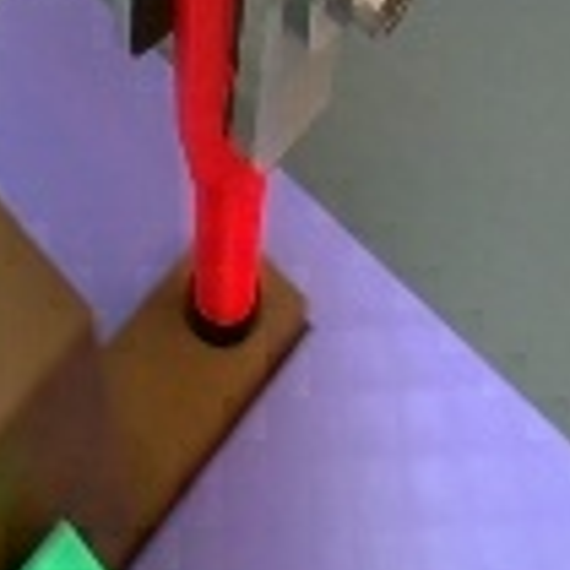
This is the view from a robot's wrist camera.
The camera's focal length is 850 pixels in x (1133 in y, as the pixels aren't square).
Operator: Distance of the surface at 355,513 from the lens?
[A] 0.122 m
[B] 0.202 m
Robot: [B] 0.202 m
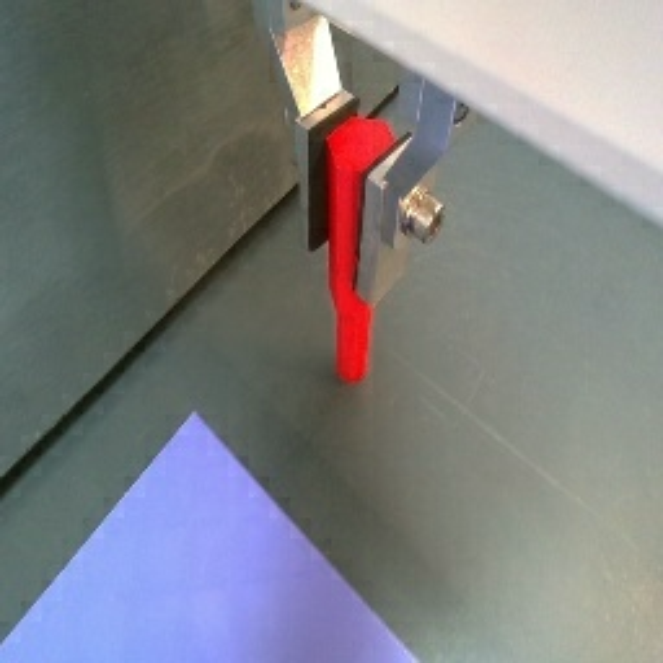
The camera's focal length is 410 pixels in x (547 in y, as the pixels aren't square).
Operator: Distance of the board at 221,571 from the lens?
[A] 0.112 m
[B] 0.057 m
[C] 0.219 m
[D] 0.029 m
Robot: [A] 0.112 m
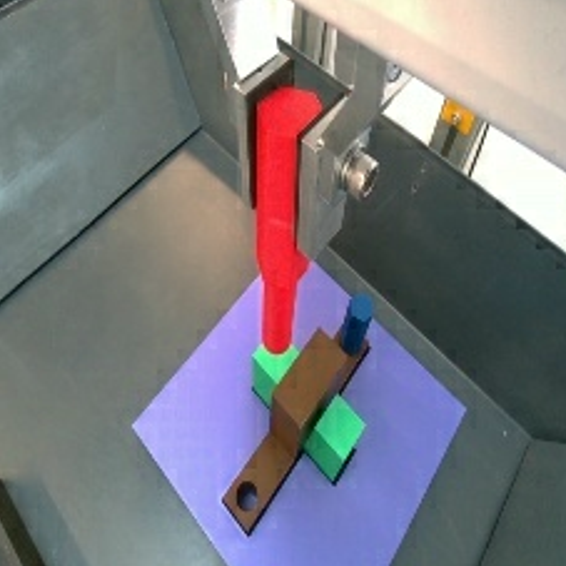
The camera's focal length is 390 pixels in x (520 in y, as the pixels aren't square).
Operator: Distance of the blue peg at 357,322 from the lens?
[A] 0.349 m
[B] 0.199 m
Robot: [A] 0.349 m
